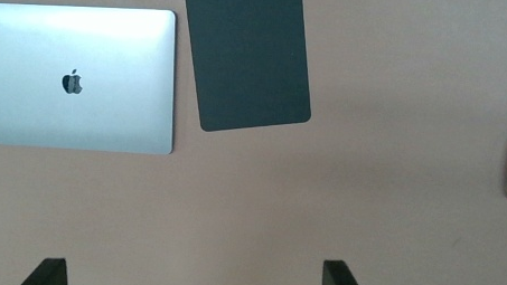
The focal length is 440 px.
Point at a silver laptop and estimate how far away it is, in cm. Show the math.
Position in the image: (75, 77)
Opposite edges: (67, 147), (73, 7)
Span in pixels = sqrt((73 - 67)^2 + (147 - 7)^2) = 140 px
Actual span: about 21.0 cm
Depth = focal length * actual span / span in pixels = 440 * 21.0 / 140 = 66.0 cm
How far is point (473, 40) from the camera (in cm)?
60.8
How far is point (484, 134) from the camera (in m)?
0.633
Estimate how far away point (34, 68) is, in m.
0.640
